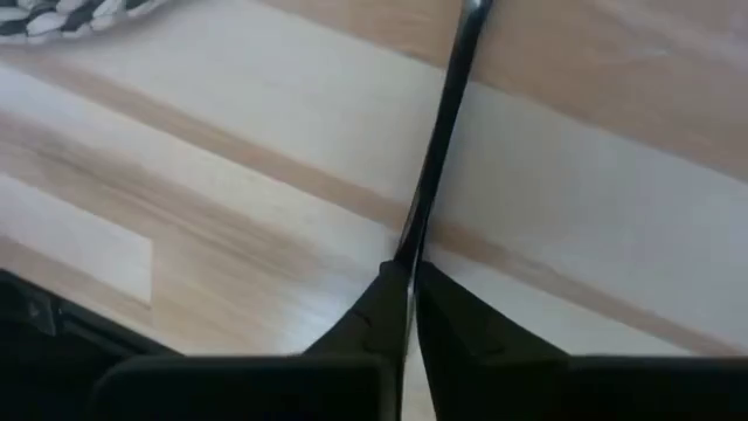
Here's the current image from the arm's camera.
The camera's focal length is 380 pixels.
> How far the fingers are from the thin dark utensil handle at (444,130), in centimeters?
4.4
